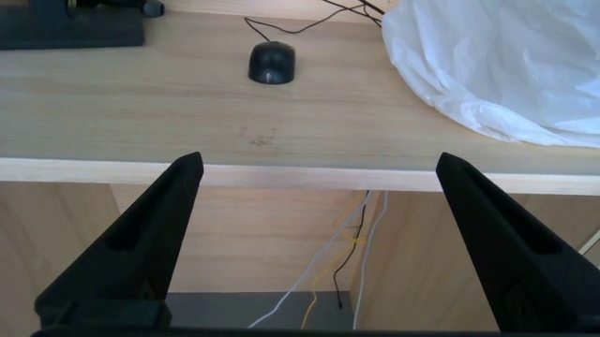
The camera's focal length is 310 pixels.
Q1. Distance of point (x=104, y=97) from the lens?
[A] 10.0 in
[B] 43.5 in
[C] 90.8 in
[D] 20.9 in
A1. [A]

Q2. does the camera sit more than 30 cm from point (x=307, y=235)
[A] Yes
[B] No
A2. [A]

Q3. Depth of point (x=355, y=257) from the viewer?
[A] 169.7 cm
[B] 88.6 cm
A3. [B]

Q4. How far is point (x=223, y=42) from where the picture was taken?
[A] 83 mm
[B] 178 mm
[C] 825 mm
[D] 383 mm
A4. [D]

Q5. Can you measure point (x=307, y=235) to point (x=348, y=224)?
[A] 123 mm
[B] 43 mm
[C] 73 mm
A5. [A]

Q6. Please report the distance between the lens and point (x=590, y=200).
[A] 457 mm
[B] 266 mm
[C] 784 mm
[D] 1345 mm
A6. [B]

